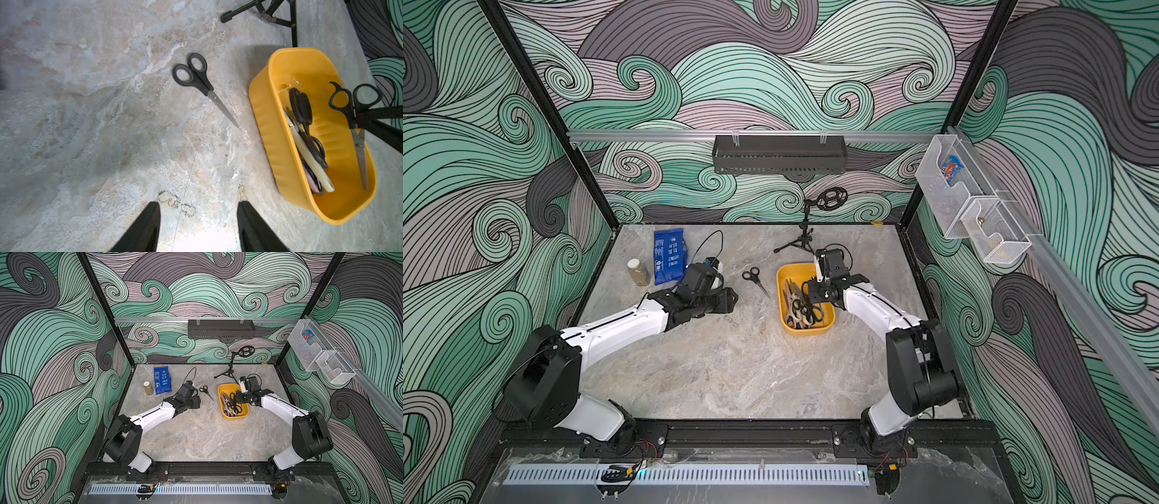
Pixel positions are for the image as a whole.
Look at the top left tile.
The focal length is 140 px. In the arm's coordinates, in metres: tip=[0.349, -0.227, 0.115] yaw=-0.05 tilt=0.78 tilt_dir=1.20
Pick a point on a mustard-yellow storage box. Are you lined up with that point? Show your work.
Mustard-yellow storage box: pixel (268, 130)
Spot straight below the gripper: (175, 188)
Gap right in the picture ≈ 0.138 m
Gap up in the picture ≈ 0.079 m
Picture right, in the arm's axes = (cos(yaw), sin(yaw)) = (cos(-0.05), sin(-0.05)) = (0.999, -0.050)
Picture up, in the arm's axes = (-sin(yaw), cos(yaw)) = (0.050, 0.999)
Move = gap right * picture right + gap up * picture up = 0.138 * (0.999, -0.050) + 0.079 * (0.050, 0.999) = (0.142, 0.072) m
Target = tip + move = (0.349, -0.227) + (0.142, 0.072) = (0.491, -0.155) m
Length of the move = sqrt(0.142^2 + 0.072^2) = 0.159 m
Lined up (within 0.02 m)? 0.159 >= 0.02, so no
